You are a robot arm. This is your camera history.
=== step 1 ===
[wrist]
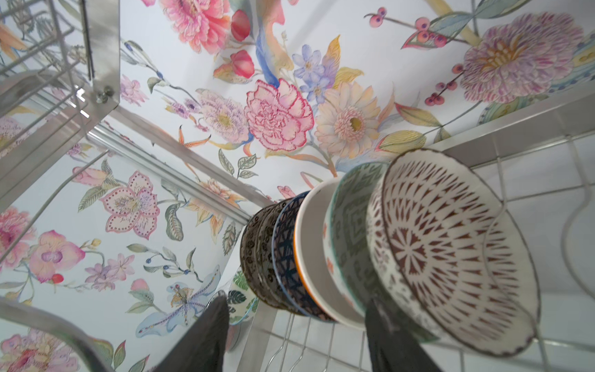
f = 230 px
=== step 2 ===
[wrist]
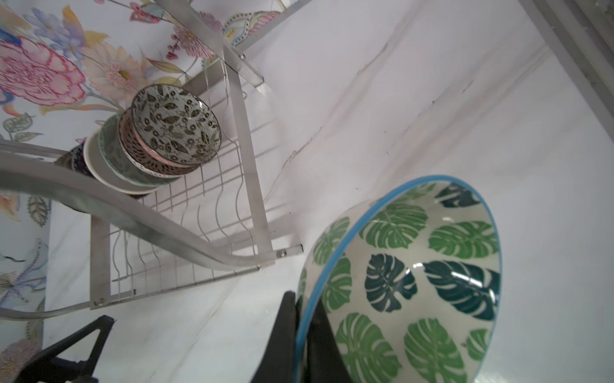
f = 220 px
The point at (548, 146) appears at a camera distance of 0.201 m.
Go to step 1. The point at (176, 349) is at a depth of 0.068 m.
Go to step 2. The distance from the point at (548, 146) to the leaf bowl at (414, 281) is 0.197 m.
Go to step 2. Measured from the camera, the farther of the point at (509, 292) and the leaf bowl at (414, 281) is the point at (509, 292).
